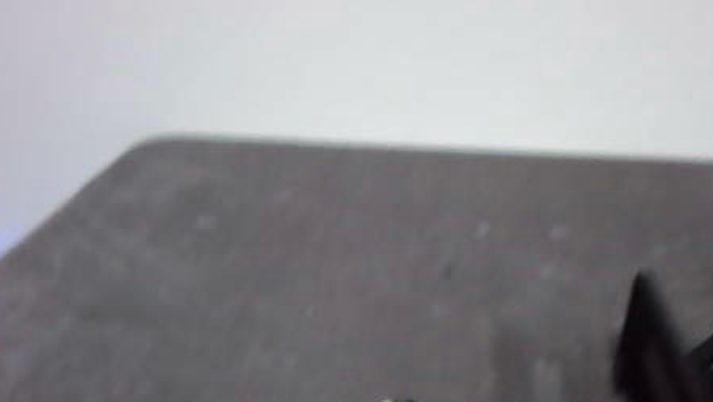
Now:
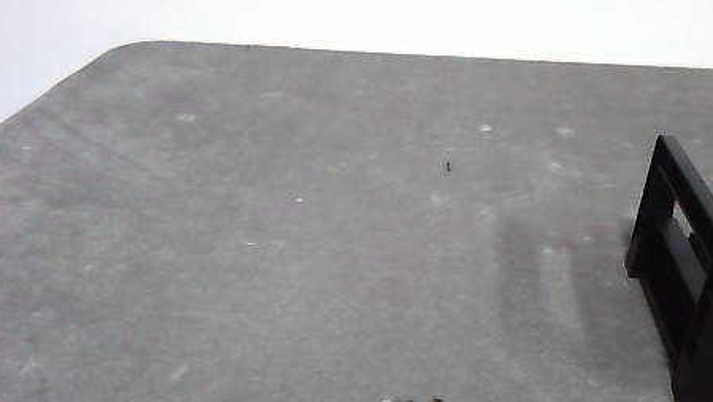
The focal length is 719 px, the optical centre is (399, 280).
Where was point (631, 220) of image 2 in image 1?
[617, 331]
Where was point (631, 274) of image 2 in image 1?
[617, 390]
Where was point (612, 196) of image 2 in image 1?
[601, 303]
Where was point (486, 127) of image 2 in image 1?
[484, 229]
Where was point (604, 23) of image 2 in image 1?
[595, 118]
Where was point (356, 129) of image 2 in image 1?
[363, 232]
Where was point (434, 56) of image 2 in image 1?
[436, 149]
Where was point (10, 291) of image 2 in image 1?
out of view
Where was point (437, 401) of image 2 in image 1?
out of view
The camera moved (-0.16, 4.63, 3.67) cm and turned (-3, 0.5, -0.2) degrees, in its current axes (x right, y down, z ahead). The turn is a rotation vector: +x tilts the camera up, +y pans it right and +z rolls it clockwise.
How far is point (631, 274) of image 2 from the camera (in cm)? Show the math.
Same point in image 1: (617, 390)
Lens distortion: small
With the camera's turn undone = (617, 390) rotated by (3, -0.5, 0.2) degrees = (608, 352)
Shift in y = 352 − 274 = 78 px
Pixels from centre = 352 − 280 = 72 px
Depth = (focal length × move down − pixels from centre × move ahead) / shift = (719 × 4.63 − 72 × 3.67) / 78 = (3328.97 − 264.24) / 78 = 3064.73 / 78 = 39.3 cm
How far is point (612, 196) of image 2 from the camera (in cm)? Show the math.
Same point in image 1: (601, 303)
Lens distortion: small
With the camera's turn undone = (601, 303) rotated by (3, -0.5, 0.2) degrees = (594, 266)
Shift in y = 266 − 196 = 70 px
Pixels from centre = 266 − 280 = -14 px
Depth = (focal length × move down − pixels from centre × move ahead) / shift = (719 × 4.63 − (-14) × 3.67) / 70 = (3328.97 − (-51.38)) / 70 = 3380.35 / 70 = 48.3 cm
